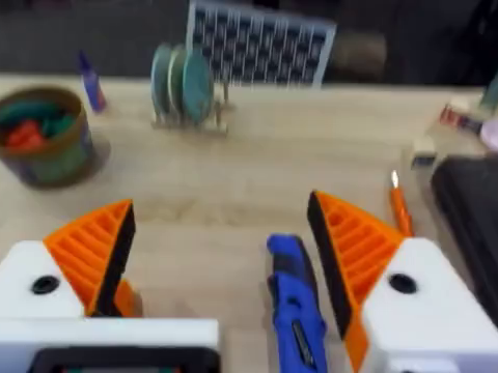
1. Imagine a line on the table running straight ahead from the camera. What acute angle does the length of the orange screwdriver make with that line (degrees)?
1 degree
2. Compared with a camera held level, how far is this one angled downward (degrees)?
52 degrees
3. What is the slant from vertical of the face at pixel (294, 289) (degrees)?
82 degrees
